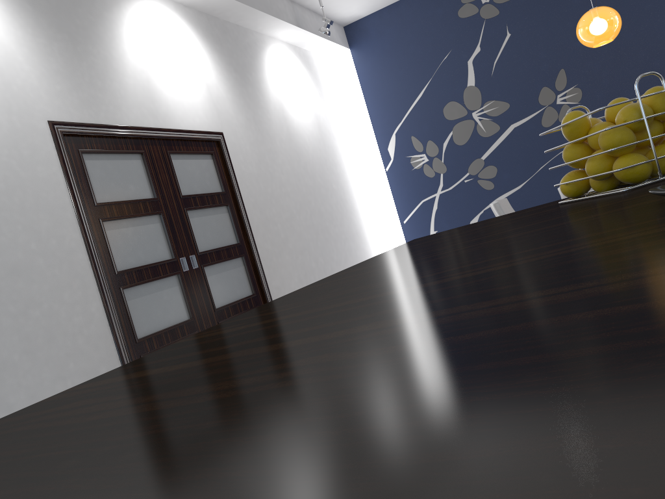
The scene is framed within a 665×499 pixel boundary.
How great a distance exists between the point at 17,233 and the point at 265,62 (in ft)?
11.9

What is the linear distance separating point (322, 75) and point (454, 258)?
274 inches

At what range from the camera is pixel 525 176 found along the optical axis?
6.82 metres

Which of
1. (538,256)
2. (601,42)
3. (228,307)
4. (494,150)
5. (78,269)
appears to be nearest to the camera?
(538,256)

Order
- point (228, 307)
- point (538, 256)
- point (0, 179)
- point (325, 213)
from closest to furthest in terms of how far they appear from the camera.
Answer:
1. point (538, 256)
2. point (0, 179)
3. point (228, 307)
4. point (325, 213)

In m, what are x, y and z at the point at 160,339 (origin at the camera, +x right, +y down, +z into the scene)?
(-1.14, 0.60, 3.82)

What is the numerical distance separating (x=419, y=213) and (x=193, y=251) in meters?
3.81

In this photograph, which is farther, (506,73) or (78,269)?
(506,73)

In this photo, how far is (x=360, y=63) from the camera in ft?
24.5

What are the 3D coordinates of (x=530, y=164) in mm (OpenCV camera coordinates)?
(2328, -998, 6780)

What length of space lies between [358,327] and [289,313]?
215 mm

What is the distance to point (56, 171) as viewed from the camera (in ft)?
11.2

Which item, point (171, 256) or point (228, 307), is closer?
point (171, 256)

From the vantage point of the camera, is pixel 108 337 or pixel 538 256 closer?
pixel 538 256

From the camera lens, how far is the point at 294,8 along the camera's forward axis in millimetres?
6279

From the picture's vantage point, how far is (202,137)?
4.73 metres

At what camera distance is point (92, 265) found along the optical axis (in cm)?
345

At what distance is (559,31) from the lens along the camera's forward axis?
6.45 meters

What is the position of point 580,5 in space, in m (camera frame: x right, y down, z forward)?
(2.73, -2.68, 6.32)

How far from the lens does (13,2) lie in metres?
3.43

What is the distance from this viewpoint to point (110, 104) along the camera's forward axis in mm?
3919

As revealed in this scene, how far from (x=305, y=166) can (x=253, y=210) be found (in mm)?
1299

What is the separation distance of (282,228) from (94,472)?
5287 millimetres
